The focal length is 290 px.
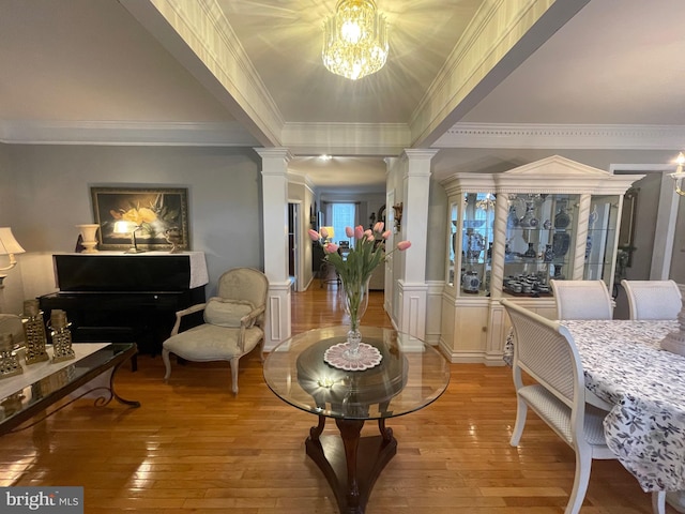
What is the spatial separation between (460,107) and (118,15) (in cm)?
192

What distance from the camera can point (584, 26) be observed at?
148cm

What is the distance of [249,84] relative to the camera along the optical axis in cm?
195

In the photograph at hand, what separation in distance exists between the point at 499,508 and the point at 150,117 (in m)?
4.08

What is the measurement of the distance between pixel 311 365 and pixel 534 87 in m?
2.55

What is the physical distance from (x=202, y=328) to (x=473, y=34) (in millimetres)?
2979

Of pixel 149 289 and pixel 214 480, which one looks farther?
pixel 149 289

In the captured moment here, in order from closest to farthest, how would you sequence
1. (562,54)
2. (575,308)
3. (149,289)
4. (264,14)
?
(264,14) < (562,54) < (575,308) < (149,289)

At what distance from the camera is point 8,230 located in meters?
2.61

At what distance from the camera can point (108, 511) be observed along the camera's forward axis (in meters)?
1.43

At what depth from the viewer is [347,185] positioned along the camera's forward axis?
7398mm

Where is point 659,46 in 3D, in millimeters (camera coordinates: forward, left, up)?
(1649, -1836, 1217)

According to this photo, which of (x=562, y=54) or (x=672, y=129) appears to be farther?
(x=672, y=129)

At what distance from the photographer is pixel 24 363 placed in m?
1.79

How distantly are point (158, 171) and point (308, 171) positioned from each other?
288 centimetres

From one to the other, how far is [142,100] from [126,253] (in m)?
1.50

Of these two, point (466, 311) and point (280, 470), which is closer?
point (280, 470)

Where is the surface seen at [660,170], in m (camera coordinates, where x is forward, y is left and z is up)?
(3.05, -3.41, 0.92)

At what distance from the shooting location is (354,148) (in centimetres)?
305

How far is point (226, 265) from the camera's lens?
3.25m

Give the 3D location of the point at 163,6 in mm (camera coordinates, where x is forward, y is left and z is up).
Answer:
(1026, 646, 900)

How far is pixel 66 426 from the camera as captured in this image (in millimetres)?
2002

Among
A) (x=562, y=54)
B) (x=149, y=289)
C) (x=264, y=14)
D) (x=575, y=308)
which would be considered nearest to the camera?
(x=264, y=14)
